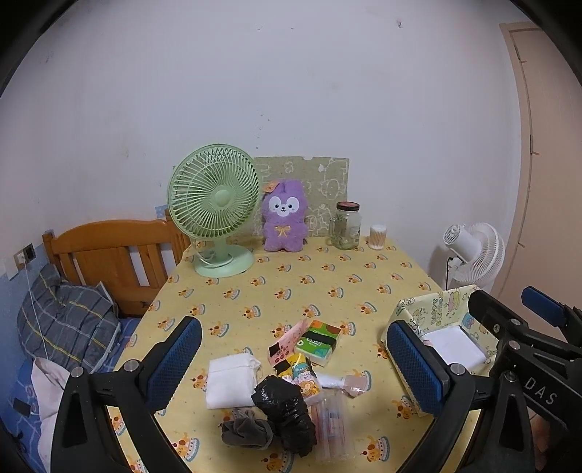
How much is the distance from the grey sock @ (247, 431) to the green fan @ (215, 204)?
Looks like 39.9 cm.
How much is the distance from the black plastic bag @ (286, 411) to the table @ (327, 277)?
Looks like 38.0 cm.
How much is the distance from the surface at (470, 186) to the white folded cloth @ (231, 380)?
Looks like 110.9 cm.
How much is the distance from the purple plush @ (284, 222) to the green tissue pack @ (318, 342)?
Looks like 40.1 cm.
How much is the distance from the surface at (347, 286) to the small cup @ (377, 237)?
Looks like 25.8 cm.
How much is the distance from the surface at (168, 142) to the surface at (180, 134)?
Looks like 4.8 cm.
